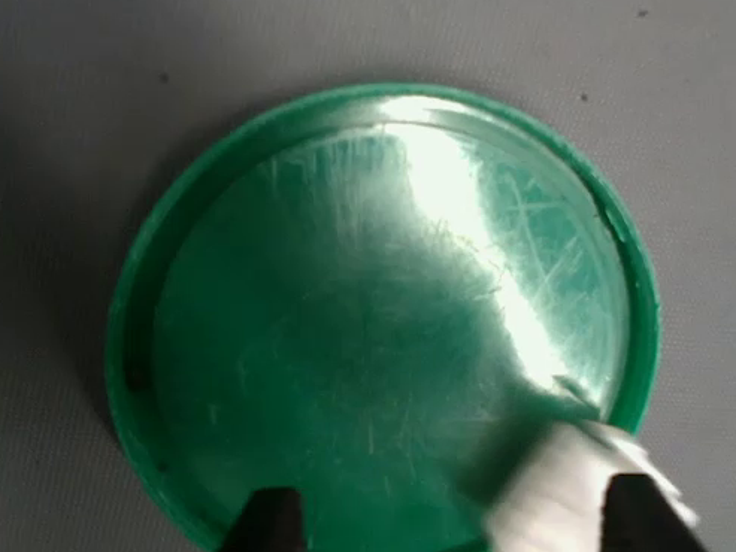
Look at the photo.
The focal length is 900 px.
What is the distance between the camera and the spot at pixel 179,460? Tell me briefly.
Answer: Estimated at 14.8 centimeters.
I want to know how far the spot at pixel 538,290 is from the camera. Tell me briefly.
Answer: About 14.8 centimeters.
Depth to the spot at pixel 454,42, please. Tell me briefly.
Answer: I'd say 13.8 centimeters.
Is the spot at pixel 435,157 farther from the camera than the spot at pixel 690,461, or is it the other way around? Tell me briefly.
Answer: The spot at pixel 690,461 lies farther out.
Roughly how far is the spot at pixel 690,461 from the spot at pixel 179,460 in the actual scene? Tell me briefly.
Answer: Best guess: 9.2 centimeters.
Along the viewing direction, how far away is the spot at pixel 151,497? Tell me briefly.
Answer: Its depth is about 14.8 centimeters.
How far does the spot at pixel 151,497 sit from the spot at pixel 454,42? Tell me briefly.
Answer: Somewhere around 8.6 centimeters.
